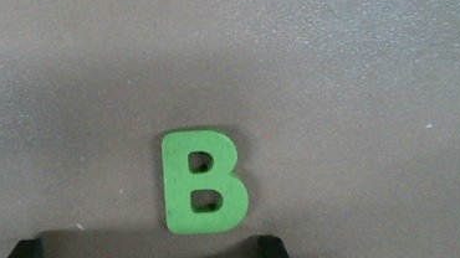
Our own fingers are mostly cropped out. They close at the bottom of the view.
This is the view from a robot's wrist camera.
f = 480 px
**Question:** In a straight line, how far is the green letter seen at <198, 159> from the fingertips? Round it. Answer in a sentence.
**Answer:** Distance from the claw tips to the green letter seen at <198, 159> is estimated at 0.04 m.

